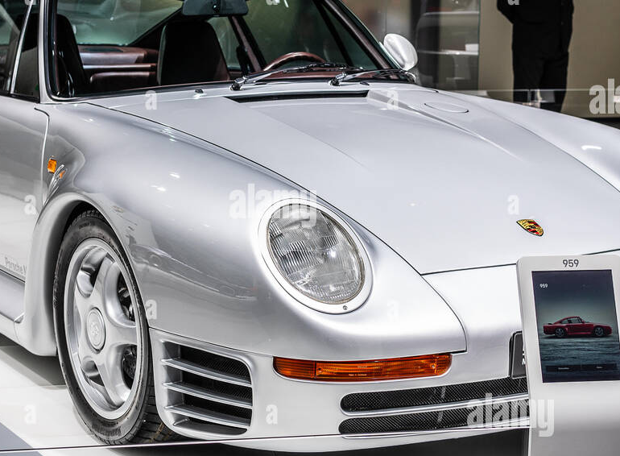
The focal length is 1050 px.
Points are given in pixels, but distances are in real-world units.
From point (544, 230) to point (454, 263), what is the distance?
286mm

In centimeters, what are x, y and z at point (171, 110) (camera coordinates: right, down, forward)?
(-38, -32, 288)

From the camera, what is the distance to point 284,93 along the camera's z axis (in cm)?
309

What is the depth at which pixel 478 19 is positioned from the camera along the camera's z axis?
9368 mm

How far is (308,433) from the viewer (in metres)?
2.15

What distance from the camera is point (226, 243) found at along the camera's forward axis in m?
2.21

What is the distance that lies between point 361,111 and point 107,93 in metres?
0.76

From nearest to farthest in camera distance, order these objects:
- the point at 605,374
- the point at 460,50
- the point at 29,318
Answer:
the point at 605,374 → the point at 29,318 → the point at 460,50

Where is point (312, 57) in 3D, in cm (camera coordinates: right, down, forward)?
(1, -57, 350)

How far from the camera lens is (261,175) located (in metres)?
2.37

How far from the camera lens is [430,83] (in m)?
9.64

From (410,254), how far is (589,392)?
814 mm

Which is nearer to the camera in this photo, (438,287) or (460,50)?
(438,287)

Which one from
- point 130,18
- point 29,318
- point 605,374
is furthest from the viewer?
point 130,18

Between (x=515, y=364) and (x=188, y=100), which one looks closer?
(x=515, y=364)

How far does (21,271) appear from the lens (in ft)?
10.2

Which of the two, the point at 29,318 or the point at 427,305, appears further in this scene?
the point at 29,318

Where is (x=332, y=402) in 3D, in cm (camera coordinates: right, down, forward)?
(5, 36, 215)

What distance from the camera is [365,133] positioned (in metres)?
2.77

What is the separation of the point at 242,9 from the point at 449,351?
177 cm

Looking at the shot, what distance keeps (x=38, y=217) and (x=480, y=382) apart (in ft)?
4.38

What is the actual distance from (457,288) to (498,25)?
29.4ft

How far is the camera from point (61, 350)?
2788mm
